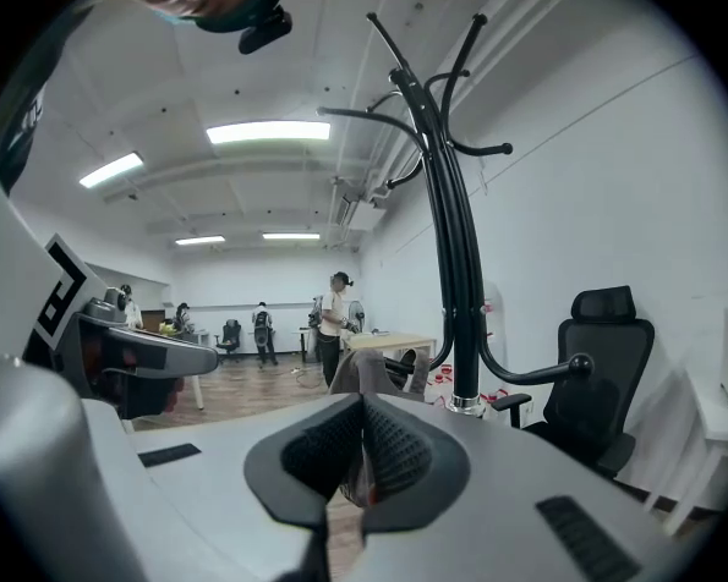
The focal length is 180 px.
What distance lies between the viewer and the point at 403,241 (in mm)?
3036

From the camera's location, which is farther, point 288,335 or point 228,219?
point 288,335

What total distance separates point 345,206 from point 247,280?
3.759m

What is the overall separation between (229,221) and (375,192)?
3680 mm

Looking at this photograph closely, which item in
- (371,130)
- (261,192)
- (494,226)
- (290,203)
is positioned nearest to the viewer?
(494,226)

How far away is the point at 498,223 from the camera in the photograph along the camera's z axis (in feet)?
4.289

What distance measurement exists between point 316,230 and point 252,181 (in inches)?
81.55

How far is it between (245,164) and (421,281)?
346.1 cm

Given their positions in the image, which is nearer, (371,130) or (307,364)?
(371,130)

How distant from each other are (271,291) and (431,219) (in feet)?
15.308

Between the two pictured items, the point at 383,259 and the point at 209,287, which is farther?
the point at 209,287

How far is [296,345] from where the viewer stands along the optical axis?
507.3 centimetres

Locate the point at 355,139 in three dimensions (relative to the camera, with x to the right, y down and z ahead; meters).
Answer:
(-0.130, -2.324, 2.430)

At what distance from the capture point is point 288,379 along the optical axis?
10.336ft

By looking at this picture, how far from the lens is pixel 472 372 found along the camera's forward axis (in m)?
0.199

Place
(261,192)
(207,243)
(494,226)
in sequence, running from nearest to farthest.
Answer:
(494,226), (261,192), (207,243)

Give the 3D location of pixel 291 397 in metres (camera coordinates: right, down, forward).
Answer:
(-1.080, 1.585, 2.408)

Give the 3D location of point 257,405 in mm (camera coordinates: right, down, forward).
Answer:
(-1485, 1572, 2099)

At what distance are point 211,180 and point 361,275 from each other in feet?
14.742

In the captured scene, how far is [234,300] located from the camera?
4788mm

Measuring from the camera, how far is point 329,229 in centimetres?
431.2

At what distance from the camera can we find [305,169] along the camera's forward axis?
8.993 feet

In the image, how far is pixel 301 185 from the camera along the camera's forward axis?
3256 millimetres
